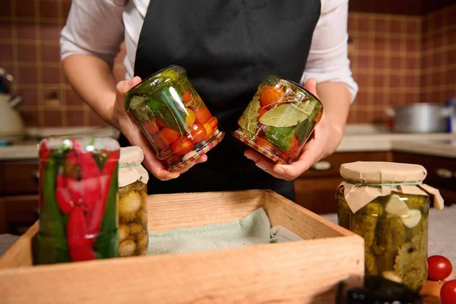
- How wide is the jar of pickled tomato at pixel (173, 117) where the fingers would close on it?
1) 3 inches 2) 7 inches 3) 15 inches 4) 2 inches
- 1) 3 inches
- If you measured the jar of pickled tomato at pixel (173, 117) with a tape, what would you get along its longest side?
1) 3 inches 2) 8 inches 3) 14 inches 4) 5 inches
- 4) 5 inches
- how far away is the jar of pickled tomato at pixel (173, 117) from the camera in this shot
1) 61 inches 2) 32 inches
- 2) 32 inches
